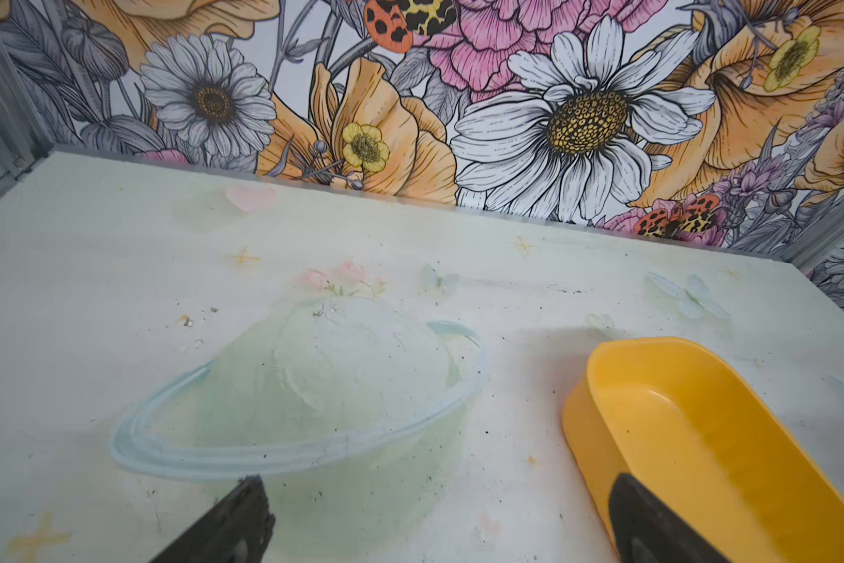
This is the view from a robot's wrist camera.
**State whether the yellow-orange bin at <708, 457> appears left or right of the gripper. Tell me briefly.**
I'm going with right.

**How far ahead of your fingertips is the yellow-orange bin at <708, 457>, counting only the way the gripper faces (inches)? Tell me briefly.**
6.2 inches more.

